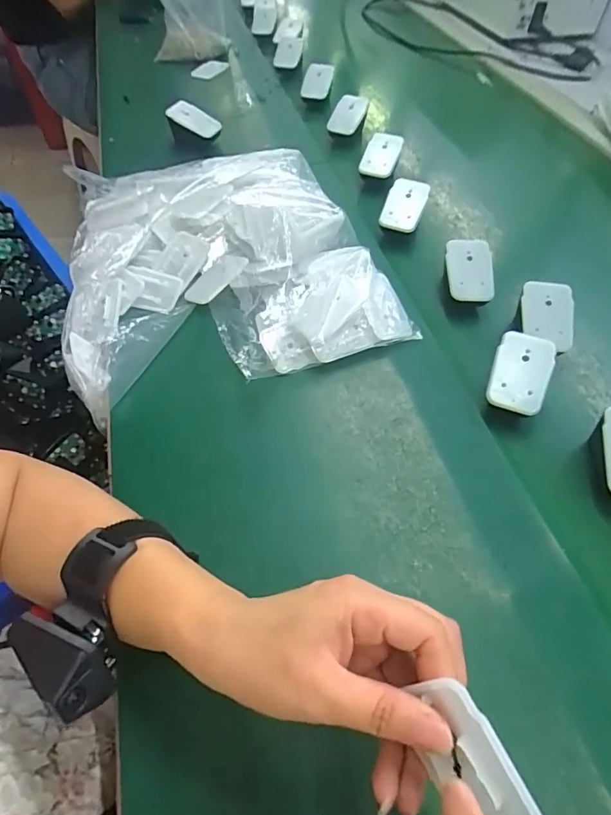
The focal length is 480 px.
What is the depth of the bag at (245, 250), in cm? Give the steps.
Endpoints: (61, 338), (421, 338)
Physical size ≈ 36.2 cm
Size in the image = 421 - 61 = 360 px
Distance = focal length * physical size / size in the image = 480 * 36.2 / 360 = 48.3 cm
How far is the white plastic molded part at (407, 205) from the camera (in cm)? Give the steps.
Endpoints: (414, 180), (395, 231)
Physical size ≈ 6.0 cm
Size in the image = sqrt((414 - 395)^2 + (231 - 180)^2) = 54 px
Distance = focal length * physical size / size in the image = 480 * 6.0 / 54 = 53.3 cm
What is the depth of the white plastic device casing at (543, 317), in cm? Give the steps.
Endpoints: (556, 283), (557, 353)
Physical size ≈ 6.3 cm
Size in the image = sqrt((557 - 556)^2 + (353 - 283)^2) = 70 px
Distance = focal length * physical size / size in the image = 480 * 6.3 / 70 = 43.2 cm
